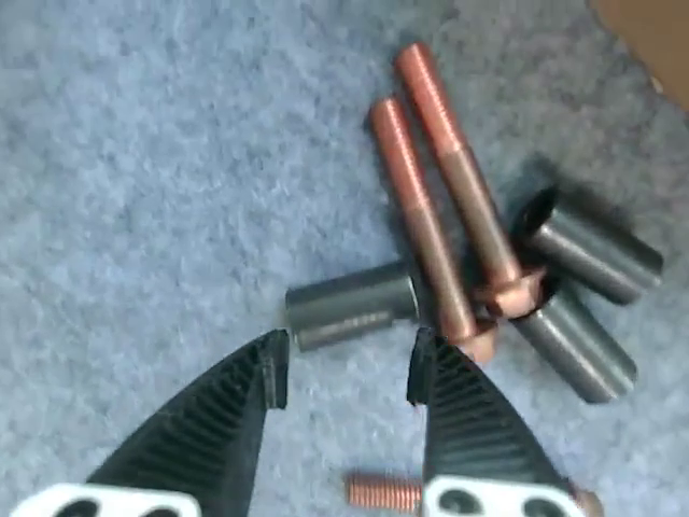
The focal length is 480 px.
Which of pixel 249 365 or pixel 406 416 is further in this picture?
pixel 406 416

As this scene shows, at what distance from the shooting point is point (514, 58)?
0.437 ft

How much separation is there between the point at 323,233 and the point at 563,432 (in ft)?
0.313

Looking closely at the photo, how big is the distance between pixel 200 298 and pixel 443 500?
0.094 m

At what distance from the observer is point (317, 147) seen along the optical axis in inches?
5.43

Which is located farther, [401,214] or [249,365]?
[401,214]

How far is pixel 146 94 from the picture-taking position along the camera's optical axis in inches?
5.37

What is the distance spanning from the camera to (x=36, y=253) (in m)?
0.143

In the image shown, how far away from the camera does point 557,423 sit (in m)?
0.149

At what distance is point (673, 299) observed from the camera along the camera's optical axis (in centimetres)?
14.2

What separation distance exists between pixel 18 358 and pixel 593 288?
0.557 ft

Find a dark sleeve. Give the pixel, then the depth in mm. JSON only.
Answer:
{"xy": [350, 305], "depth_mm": 136}

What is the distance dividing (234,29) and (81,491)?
11.5 cm

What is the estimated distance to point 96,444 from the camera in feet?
0.500

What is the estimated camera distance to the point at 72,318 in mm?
146

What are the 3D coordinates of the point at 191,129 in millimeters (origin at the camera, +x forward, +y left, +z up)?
(138, 45, 37)

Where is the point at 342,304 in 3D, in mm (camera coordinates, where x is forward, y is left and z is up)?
(136, 2, -13)
